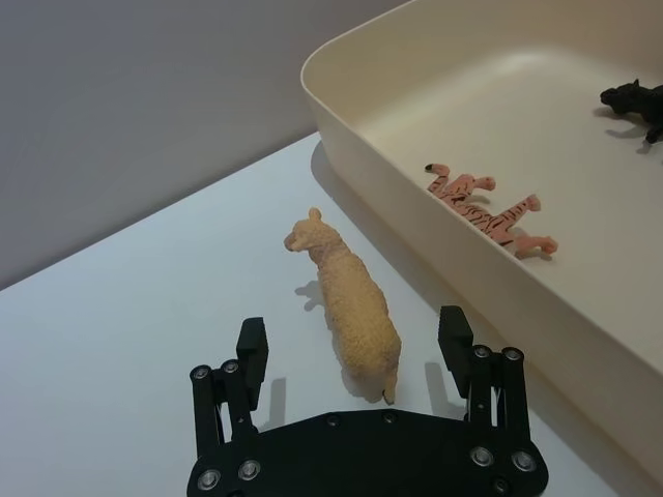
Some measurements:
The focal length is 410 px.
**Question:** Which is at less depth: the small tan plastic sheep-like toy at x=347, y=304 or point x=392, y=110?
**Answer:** small tan plastic sheep-like toy at x=347, y=304

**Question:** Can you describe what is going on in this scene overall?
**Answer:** A black two-fingered gripper is positioned over a white surface, with a tan woolly animal figurine between its fingers. To the right is a cream-colored bin holding an orange striped animal figurine and a black one. A plain gray wall is in the background.

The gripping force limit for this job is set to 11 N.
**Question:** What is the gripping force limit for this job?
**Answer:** The gripping force limit is 11 N.

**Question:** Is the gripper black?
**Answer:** Yes, the gripper is black.

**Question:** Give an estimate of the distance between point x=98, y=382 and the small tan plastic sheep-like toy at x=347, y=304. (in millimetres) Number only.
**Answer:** 158

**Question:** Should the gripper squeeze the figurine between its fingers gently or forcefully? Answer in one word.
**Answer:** Gently

